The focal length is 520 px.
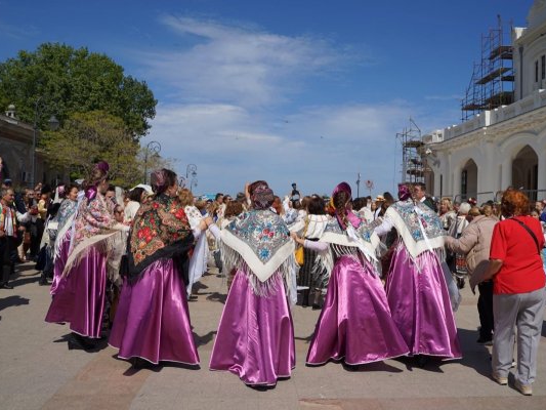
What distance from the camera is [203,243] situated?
9858mm

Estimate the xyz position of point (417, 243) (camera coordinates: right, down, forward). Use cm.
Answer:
(157, 42, 562)

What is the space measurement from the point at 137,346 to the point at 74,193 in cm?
344

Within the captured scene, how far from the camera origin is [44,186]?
14265mm

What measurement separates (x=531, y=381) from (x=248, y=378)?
2587mm

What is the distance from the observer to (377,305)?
537 cm

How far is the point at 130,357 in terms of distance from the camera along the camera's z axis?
512 cm

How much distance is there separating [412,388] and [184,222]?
275 centimetres

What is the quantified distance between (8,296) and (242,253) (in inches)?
241

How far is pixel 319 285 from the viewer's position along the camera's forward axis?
338 inches

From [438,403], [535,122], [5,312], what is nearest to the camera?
[438,403]

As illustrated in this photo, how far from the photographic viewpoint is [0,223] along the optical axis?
9.65 metres

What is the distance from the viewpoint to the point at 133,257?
17.4ft

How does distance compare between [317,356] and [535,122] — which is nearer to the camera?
[317,356]

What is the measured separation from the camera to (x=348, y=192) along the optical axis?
5753 millimetres

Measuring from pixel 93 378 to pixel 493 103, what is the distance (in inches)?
1167

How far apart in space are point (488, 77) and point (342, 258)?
28339 mm

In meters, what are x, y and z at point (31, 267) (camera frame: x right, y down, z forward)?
(-6.13, 1.57, 13.31)

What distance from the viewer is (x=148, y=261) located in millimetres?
5215

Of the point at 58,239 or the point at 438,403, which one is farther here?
the point at 58,239

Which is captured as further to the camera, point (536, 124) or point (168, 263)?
point (536, 124)

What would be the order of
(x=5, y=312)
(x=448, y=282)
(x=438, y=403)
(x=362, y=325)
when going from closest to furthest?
(x=438, y=403) → (x=362, y=325) → (x=448, y=282) → (x=5, y=312)

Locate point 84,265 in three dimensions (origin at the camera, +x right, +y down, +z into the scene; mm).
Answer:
(-2147, 695, 5972)
